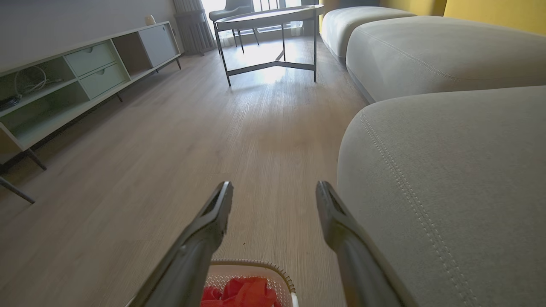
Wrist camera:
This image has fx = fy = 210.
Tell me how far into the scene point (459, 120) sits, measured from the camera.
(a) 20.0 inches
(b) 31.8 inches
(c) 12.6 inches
(c)
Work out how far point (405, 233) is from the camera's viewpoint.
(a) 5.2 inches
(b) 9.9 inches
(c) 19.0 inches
(b)
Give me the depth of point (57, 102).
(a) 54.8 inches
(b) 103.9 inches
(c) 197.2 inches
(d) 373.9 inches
(a)
